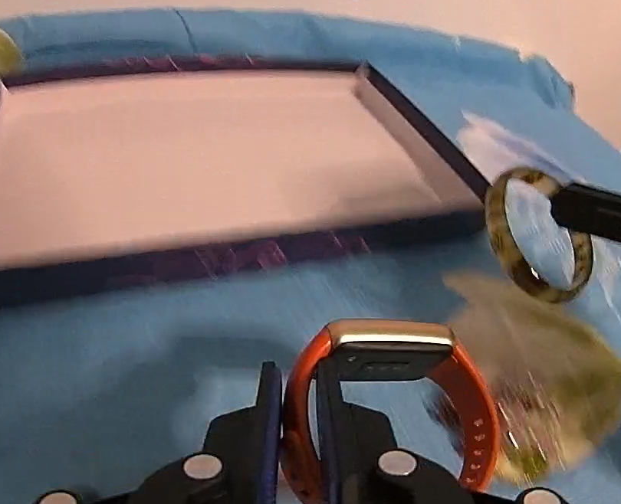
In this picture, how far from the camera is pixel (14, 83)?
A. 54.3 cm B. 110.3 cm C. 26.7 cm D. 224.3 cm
C. 26.7 cm
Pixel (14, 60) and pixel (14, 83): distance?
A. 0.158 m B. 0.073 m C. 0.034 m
B. 0.073 m
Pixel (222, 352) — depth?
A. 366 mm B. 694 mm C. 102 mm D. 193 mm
D. 193 mm
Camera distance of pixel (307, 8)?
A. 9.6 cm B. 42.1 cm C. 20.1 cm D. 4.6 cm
B. 42.1 cm
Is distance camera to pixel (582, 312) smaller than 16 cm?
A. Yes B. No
B. No
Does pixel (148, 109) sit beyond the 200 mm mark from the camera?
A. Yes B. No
A. Yes
